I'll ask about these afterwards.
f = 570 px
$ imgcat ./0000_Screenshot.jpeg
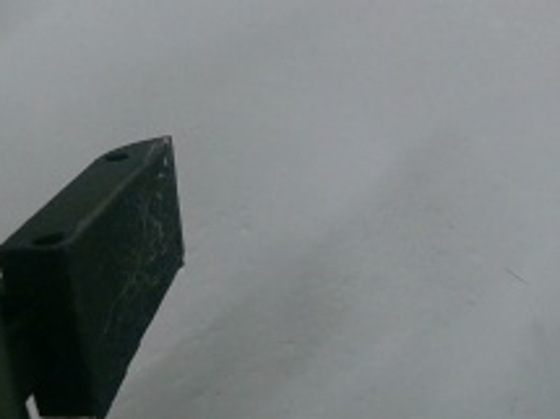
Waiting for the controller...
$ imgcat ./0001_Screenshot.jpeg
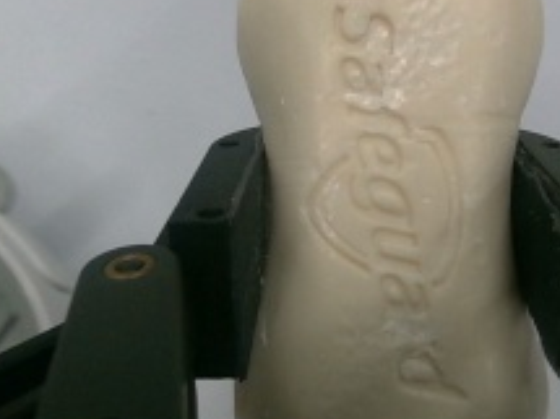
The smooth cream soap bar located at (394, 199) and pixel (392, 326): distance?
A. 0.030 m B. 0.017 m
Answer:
B
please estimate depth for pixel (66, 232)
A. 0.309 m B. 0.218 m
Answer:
B
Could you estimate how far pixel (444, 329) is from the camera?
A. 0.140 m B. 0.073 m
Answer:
B
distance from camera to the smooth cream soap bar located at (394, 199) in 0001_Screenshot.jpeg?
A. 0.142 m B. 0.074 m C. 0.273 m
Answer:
B
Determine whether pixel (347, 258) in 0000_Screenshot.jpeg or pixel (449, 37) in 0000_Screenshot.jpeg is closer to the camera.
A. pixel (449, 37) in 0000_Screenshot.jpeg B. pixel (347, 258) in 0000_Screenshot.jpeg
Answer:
B
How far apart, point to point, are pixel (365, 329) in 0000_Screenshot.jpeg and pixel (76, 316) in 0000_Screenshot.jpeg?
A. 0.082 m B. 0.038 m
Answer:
A
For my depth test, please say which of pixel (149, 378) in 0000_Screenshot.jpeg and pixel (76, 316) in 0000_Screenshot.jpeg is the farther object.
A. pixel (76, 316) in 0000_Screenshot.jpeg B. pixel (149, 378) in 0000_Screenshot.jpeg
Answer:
B
